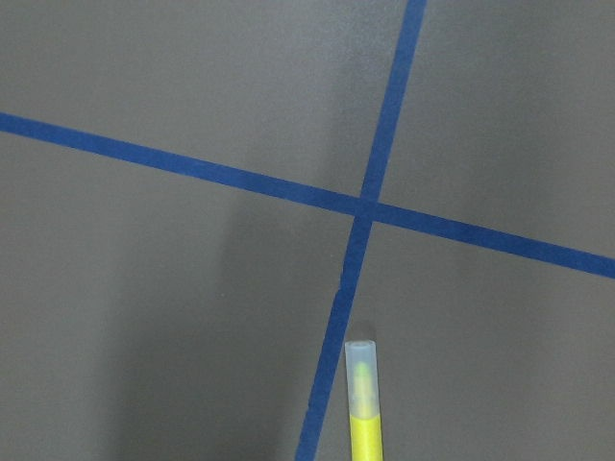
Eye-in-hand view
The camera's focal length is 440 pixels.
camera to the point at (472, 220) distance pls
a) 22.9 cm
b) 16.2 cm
a
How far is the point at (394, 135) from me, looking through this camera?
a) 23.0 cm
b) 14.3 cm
a
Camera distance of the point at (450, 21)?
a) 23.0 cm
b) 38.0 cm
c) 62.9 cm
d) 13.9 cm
a
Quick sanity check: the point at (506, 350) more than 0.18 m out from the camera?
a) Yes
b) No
a
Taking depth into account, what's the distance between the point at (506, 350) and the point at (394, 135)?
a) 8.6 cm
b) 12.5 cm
b
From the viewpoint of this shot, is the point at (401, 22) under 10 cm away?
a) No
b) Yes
a
